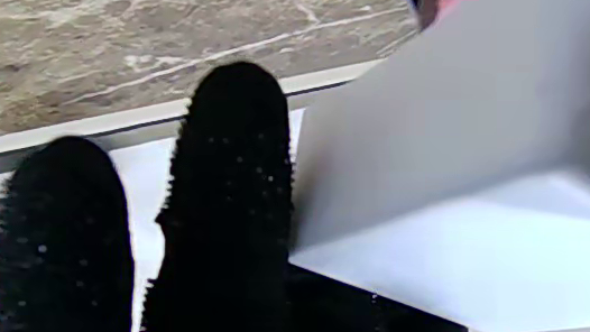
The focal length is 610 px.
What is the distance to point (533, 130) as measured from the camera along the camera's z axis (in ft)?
0.241

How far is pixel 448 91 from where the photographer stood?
9.0cm

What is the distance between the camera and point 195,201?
9.8 centimetres

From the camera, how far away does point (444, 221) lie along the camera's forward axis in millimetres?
86

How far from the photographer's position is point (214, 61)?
503mm

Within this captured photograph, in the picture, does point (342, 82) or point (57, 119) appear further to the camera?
point (342, 82)

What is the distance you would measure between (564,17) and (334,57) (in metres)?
0.500

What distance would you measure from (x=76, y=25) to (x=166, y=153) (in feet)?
0.785

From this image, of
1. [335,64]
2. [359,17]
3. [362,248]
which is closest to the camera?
[362,248]

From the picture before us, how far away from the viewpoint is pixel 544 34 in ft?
0.255

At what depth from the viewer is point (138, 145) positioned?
61.5 centimetres

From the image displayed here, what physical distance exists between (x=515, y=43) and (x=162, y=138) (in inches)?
22.40

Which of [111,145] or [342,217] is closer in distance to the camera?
[342,217]

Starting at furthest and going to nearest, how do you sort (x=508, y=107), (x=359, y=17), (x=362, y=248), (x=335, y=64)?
(x=335, y=64) > (x=359, y=17) > (x=362, y=248) > (x=508, y=107)

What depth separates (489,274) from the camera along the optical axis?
0.099m

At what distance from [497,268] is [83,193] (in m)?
0.067

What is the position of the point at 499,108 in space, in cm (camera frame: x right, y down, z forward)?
(2.7, -0.7, 7.9)

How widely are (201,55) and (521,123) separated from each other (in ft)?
1.418

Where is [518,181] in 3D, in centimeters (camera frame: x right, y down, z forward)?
(2.7, 0.2, 7.3)

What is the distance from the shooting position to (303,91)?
63.1 centimetres

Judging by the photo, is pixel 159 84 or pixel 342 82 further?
pixel 342 82

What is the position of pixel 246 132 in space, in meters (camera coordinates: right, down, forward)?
(-0.008, -0.005, 0.103)

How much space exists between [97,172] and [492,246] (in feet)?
0.208
